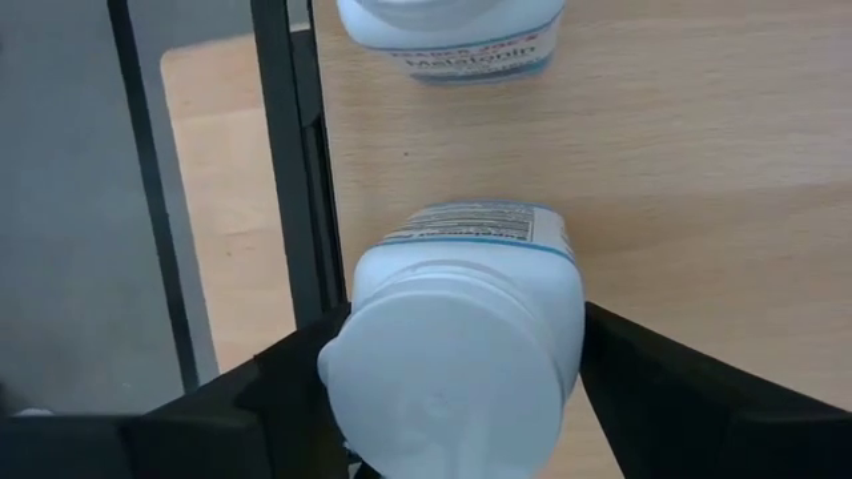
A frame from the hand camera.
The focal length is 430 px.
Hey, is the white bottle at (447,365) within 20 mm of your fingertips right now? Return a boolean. false
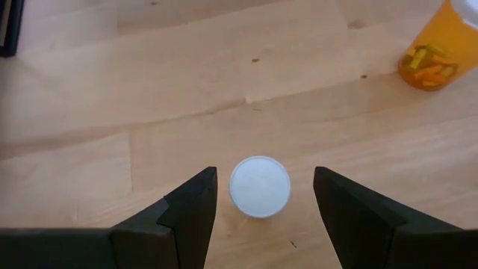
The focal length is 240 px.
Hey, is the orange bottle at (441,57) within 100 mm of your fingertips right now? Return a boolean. false
